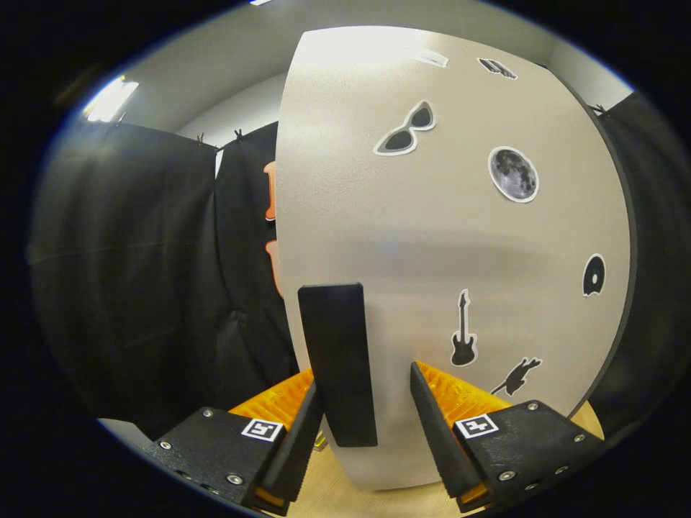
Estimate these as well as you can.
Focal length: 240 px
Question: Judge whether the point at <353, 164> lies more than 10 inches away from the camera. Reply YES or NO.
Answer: NO

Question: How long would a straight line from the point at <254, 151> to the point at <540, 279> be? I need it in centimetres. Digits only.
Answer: 119.0

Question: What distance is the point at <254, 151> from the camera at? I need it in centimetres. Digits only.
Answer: 96.5

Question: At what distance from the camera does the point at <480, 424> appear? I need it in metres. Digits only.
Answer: 0.055

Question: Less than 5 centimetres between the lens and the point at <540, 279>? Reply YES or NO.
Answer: NO

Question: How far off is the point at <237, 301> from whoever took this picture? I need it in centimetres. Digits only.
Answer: 95.0

